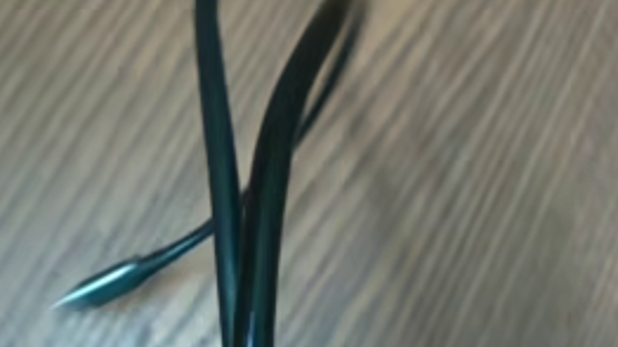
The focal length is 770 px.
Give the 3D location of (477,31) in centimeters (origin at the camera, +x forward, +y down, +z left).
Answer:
(31.8, -5.9, -6.9)

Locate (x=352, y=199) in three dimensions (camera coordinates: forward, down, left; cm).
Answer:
(30.0, 1.0, -1.6)

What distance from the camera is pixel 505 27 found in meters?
0.318

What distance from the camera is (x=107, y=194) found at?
299 mm

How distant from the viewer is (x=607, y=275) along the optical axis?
0.960ft

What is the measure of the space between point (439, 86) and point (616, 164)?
0.074m

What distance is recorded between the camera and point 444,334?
0.940ft

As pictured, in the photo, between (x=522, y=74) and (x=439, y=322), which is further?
(x=522, y=74)

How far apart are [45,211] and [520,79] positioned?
196 mm

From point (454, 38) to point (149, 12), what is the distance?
128 mm

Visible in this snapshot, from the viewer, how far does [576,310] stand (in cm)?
28.9

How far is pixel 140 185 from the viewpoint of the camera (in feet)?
0.986

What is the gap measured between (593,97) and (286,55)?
0.407ft

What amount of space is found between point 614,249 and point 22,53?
0.249m

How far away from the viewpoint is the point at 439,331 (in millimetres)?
287

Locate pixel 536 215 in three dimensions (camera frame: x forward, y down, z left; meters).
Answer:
(0.298, 0.016, -0.086)

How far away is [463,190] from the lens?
0.301m

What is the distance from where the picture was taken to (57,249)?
0.962 feet

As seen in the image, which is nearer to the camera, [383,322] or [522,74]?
[383,322]

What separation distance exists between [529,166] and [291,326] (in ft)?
0.363
